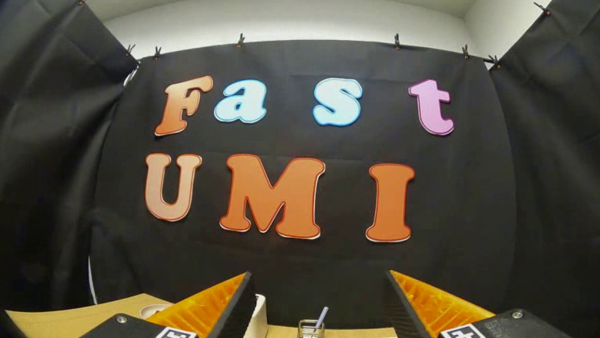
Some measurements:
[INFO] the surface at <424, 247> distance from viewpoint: 0.74 m
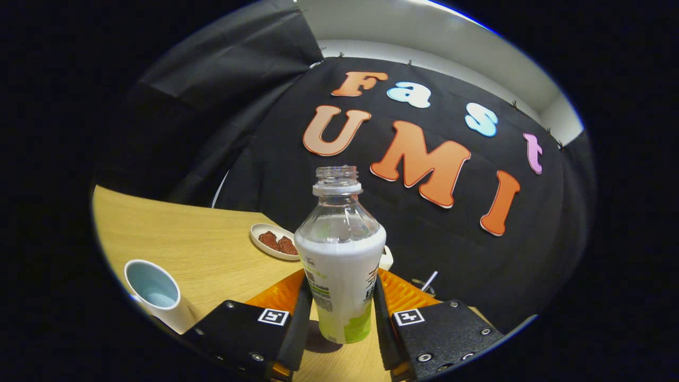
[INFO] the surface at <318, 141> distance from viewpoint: 0.74 m
